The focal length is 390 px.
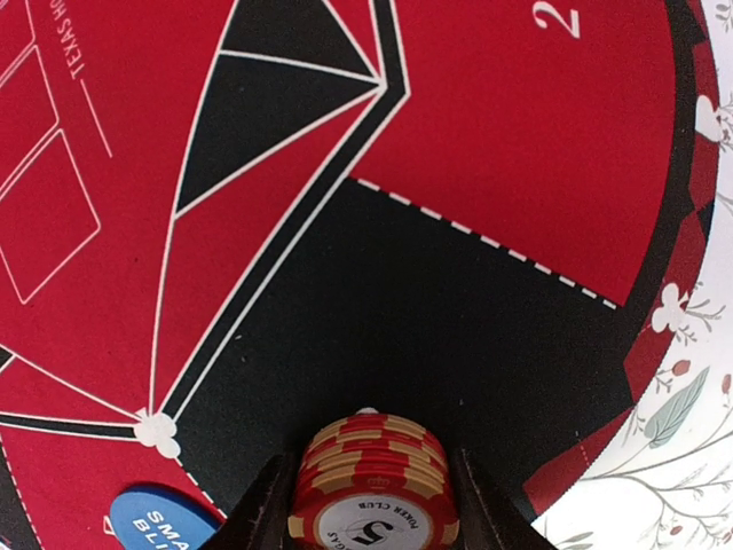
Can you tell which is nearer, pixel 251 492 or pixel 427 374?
pixel 251 492

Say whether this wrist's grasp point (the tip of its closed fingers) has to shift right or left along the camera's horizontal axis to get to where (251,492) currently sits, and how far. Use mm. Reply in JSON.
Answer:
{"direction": "left", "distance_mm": 26}

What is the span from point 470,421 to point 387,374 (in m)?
0.026

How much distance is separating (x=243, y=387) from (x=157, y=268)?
3.7cm

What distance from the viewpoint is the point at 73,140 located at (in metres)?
0.084

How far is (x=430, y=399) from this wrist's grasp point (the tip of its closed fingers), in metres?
0.025

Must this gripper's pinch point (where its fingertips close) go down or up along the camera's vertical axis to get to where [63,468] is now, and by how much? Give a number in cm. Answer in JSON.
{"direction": "down", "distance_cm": 1.9}

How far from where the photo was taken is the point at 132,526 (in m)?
0.098

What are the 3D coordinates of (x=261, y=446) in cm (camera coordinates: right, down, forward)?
(-2.9, 4.7, 9.6)

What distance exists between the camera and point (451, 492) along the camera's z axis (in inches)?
3.08

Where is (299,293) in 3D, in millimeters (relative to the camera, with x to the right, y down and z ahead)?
(-16, 5, 89)

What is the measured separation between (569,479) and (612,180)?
0.287ft

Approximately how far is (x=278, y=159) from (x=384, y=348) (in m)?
0.050

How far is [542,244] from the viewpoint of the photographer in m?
0.087

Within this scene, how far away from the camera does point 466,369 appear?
0.092m

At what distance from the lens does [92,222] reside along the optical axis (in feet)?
0.286

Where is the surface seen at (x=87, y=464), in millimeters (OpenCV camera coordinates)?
(-97, 66, 99)

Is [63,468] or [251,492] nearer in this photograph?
[251,492]

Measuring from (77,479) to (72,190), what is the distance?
10.1cm

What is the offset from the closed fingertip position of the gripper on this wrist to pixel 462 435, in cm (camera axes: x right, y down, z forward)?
(2.3, -1.0, 0.1)

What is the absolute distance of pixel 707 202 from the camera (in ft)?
0.279

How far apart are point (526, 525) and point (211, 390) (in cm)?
8.0

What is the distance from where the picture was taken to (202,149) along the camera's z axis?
0.085m

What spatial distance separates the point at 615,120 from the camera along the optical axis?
82 millimetres
